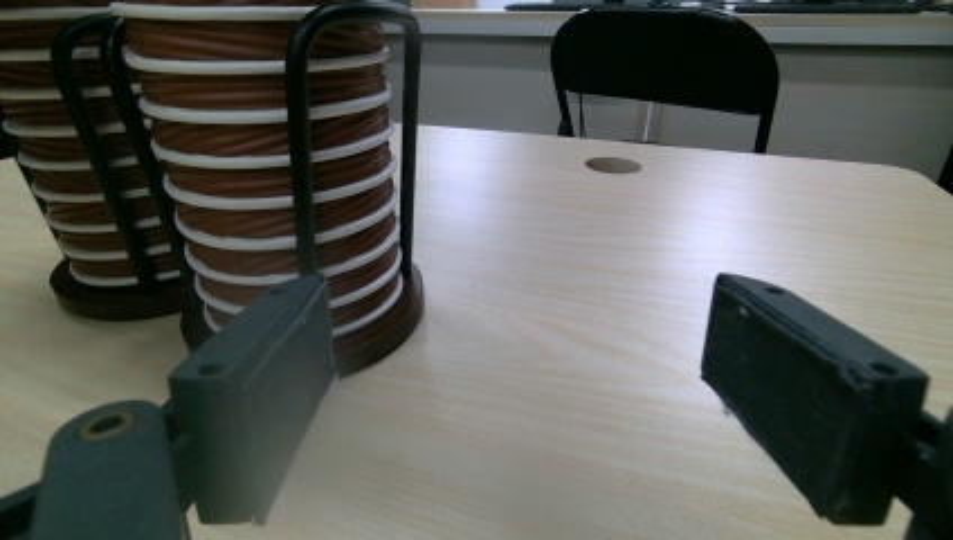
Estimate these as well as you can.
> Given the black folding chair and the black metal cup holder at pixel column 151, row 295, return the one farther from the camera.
the black folding chair
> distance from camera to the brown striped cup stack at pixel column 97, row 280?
22.9cm
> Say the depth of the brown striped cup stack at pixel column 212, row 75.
14.4cm
